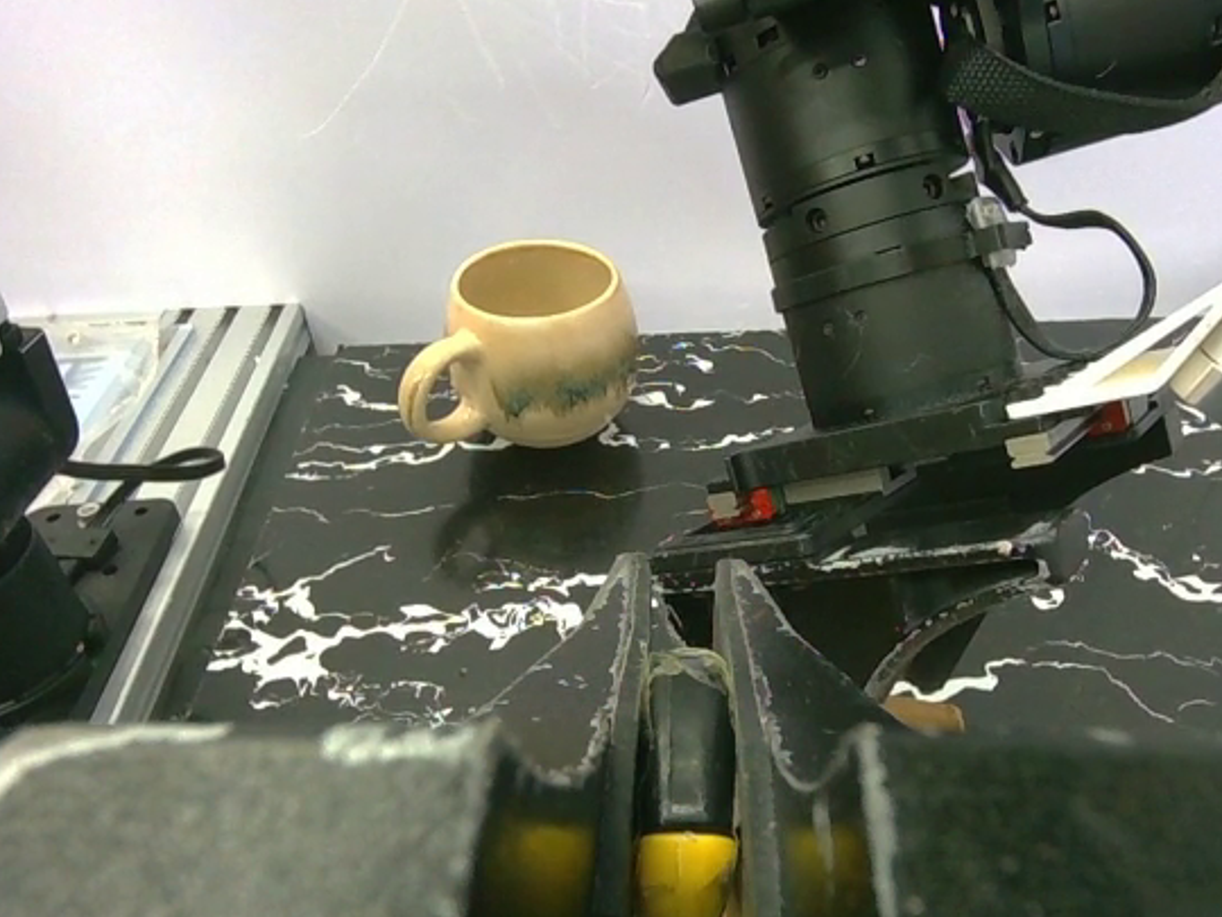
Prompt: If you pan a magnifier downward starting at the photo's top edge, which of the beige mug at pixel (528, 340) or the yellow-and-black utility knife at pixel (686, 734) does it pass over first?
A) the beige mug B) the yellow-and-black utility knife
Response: A)

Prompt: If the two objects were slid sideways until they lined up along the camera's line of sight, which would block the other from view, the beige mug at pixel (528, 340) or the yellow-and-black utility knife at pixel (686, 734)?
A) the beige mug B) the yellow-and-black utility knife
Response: B)

